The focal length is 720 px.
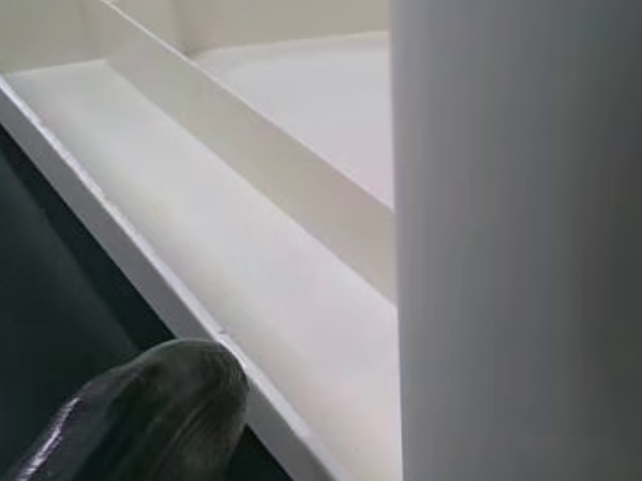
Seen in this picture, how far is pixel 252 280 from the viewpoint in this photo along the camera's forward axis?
177 mm

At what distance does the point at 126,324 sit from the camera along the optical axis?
0.581 feet

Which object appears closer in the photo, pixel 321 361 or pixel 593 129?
pixel 593 129

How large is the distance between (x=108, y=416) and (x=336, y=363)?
0.279 feet

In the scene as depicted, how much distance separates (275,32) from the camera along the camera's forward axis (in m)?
0.284

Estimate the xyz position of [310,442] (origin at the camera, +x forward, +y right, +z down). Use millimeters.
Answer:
(112, -2, 32)

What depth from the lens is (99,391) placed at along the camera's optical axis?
0.245 feet

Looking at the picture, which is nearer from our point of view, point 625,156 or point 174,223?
point 625,156

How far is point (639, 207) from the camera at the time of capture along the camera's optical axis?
57mm

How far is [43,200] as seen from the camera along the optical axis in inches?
8.90

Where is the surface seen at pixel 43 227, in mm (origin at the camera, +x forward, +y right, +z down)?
(214, -79, -4)

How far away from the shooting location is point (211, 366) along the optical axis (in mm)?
87

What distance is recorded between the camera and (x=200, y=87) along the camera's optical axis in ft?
0.759

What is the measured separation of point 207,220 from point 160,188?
0.026m

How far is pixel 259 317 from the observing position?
0.545 ft

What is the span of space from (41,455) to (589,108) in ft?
0.187

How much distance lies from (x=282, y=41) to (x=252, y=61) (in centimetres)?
1.7

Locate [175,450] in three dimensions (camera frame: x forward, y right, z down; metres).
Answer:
(0.074, -0.015, 0.021)

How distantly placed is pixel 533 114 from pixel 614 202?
1.0 cm
